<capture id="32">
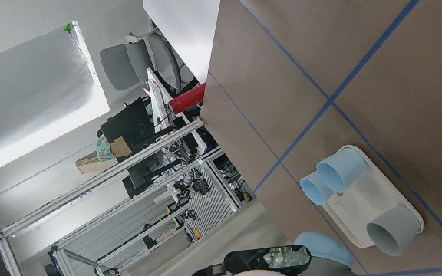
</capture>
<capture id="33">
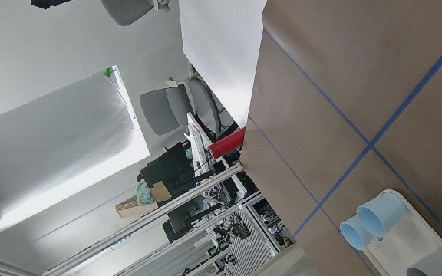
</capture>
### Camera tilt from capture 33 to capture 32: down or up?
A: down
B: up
A: down

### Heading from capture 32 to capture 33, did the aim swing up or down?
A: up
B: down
A: up

